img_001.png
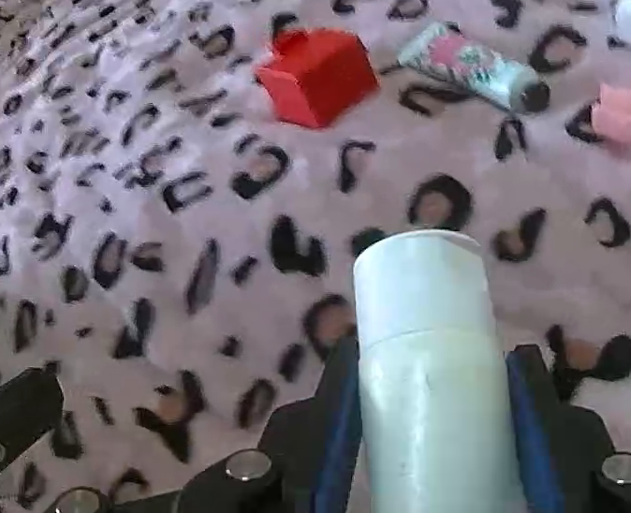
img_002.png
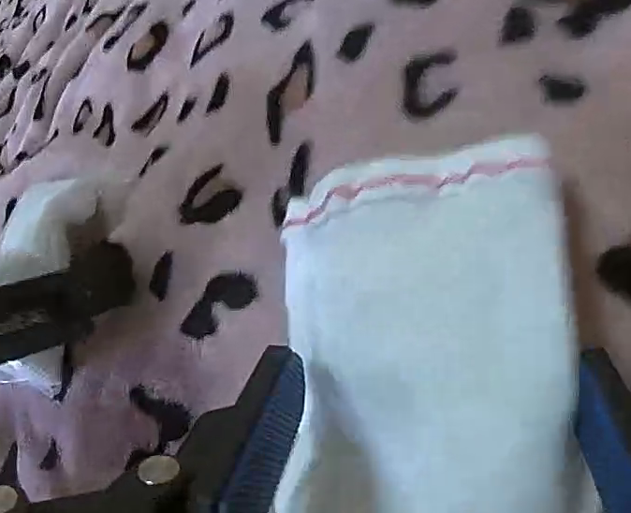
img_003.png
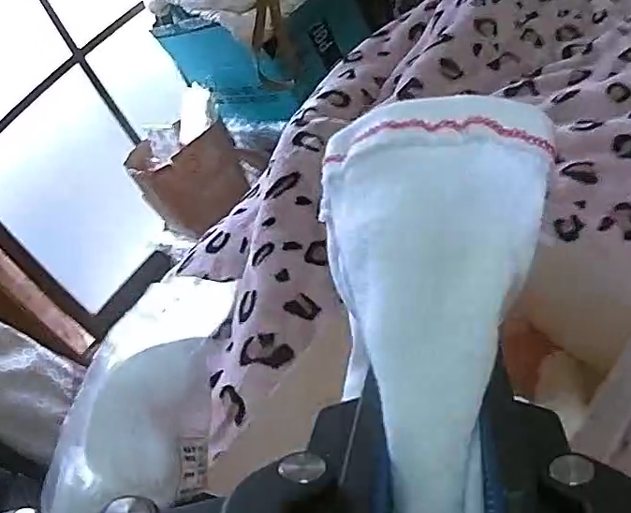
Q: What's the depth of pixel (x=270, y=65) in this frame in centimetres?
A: Approximately 107.0cm.
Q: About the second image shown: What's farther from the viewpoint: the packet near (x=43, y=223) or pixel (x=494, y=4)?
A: The packet near (x=43, y=223).
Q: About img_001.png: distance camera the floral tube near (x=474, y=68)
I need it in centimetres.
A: Approximately 29.8cm.
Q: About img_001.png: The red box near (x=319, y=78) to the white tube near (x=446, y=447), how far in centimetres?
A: Approximately 25.6cm.
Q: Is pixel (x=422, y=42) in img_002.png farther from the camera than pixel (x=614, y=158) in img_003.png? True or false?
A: False.
